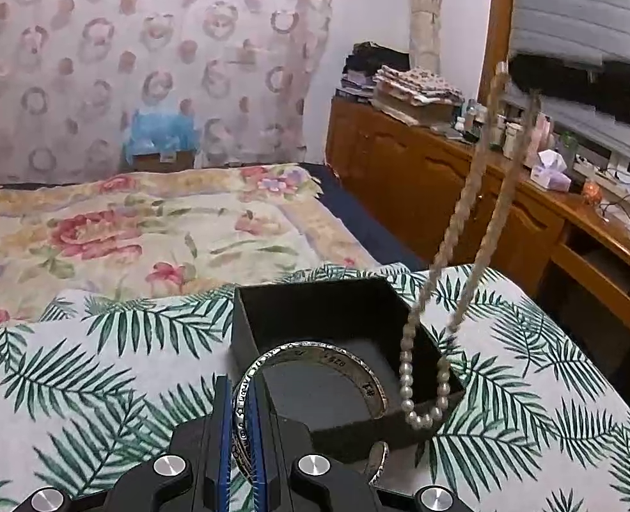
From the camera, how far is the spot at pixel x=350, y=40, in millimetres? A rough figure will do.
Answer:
about 2065 mm
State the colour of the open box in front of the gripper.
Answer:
Black
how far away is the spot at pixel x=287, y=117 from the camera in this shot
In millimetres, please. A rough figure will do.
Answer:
about 2113 mm
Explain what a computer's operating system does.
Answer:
It manages the computer's hardware and lets other programs run on it.
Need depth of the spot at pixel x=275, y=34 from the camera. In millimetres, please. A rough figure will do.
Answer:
about 1855 mm
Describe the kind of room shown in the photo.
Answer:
It is a bedroom with a bed and a long wooden cabinet along the wall.
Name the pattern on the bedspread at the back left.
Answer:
Large flowers
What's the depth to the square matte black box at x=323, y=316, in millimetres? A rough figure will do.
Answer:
about 320 mm
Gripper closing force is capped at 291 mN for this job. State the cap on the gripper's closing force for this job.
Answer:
The gripper's closing force is capped at 291 mN.
